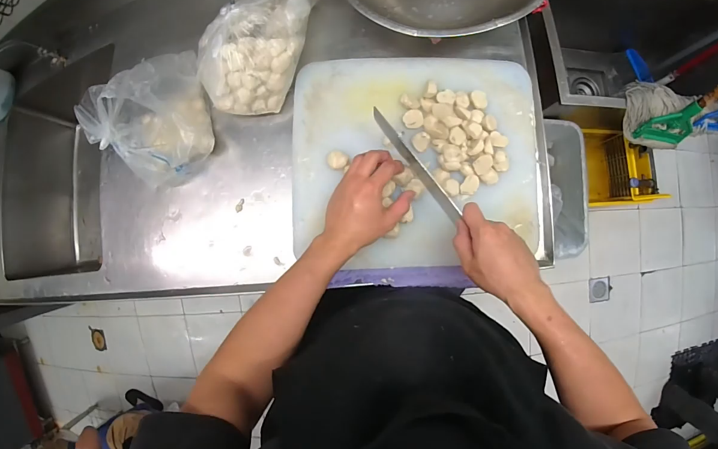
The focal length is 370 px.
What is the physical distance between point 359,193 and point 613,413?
1.361 ft

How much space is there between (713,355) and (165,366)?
9.944 ft

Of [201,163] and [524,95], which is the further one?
[201,163]

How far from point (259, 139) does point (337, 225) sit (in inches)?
9.64

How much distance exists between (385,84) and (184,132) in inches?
12.77

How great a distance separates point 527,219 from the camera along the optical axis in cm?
54.0

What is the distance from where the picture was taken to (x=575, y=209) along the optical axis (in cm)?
94.3

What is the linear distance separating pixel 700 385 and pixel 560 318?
6.597 feet

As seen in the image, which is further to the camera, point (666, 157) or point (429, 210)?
point (666, 157)

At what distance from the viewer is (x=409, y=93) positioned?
0.556 m

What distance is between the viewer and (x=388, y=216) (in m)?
0.510

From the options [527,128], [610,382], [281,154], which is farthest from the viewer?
[281,154]

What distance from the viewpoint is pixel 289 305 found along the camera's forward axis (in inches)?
16.85

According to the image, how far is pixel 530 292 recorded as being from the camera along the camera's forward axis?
0.396m

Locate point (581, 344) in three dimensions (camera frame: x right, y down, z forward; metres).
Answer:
(0.259, 0.142, 0.362)

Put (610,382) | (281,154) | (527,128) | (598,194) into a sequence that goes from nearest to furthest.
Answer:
1. (610,382)
2. (527,128)
3. (281,154)
4. (598,194)

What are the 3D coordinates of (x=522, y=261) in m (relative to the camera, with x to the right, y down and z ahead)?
(0.196, 0.044, 0.413)

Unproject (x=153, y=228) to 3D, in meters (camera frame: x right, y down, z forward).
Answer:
(-0.397, 0.000, 0.627)

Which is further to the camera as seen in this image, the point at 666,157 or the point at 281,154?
the point at 666,157

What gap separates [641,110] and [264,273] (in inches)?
35.98

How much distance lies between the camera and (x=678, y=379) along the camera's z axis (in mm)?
1288

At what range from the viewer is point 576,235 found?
0.927 metres

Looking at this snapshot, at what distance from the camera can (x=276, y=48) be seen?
0.511 metres
